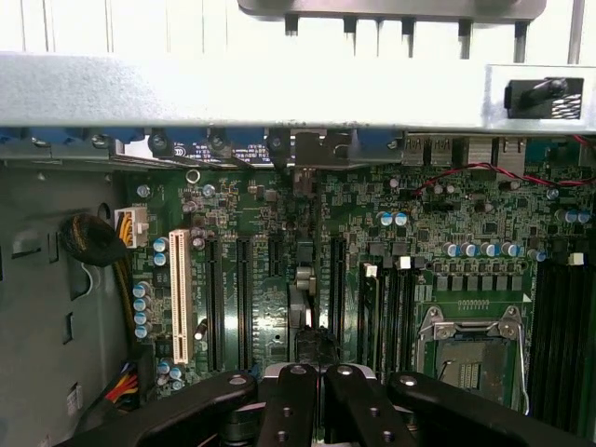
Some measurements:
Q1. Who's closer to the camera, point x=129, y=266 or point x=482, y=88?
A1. point x=482, y=88

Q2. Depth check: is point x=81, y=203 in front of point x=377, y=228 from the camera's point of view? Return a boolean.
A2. True

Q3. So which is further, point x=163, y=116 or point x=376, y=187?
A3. point x=376, y=187

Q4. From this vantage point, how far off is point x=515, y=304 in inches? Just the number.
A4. 9.9

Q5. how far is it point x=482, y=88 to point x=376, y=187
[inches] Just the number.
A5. 6.0

